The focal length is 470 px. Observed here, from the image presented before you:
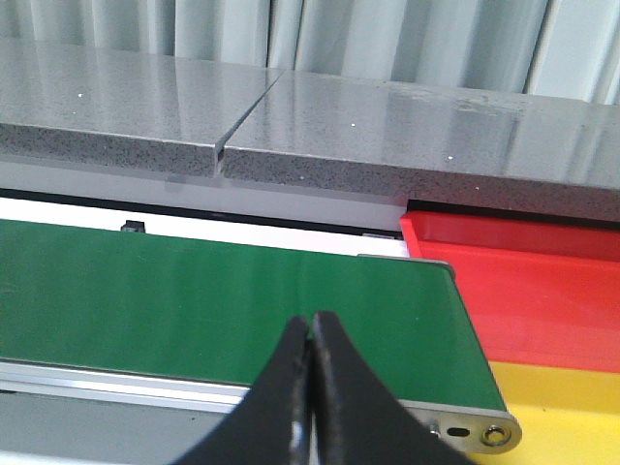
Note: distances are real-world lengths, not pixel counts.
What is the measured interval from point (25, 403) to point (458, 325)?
0.260 m

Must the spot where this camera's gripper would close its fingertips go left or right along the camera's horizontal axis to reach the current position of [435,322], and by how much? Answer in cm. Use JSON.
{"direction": "right", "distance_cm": 8.0}

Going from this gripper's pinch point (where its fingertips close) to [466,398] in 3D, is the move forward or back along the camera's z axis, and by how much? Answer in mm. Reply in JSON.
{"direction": "forward", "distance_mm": 138}

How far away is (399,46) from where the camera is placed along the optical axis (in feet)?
3.546

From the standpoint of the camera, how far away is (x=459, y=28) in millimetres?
1047

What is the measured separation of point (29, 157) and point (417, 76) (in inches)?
32.94

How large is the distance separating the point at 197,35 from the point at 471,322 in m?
0.994

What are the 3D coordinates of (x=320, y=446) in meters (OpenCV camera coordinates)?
(0.001, 0.044, 0.094)

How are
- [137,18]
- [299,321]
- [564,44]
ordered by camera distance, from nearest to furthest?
[299,321]
[564,44]
[137,18]

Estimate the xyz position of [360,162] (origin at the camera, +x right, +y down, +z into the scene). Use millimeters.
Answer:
(53, -66, 522)

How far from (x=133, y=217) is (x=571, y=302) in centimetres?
48.3

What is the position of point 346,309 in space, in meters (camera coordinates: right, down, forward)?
(0.022, 0.058, 0.318)

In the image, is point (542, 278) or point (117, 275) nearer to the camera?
point (117, 275)

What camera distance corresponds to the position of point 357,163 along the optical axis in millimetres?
522

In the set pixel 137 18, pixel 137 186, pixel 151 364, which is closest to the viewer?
pixel 151 364

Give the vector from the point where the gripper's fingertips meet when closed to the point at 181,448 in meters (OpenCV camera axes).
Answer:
(-0.075, 0.096, 0.153)

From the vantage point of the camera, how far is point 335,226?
576 millimetres

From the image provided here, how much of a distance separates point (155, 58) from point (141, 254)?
827 mm

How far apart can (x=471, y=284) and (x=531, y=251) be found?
11.9 cm

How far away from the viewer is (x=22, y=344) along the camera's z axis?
265mm

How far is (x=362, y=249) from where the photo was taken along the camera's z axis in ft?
1.763

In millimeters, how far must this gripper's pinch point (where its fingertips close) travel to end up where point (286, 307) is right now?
200

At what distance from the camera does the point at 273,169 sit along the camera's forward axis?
533 millimetres

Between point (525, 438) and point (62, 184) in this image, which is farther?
point (62, 184)

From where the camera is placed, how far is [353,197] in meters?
0.549

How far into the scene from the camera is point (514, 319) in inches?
17.19

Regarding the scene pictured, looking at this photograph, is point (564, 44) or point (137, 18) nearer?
point (564, 44)
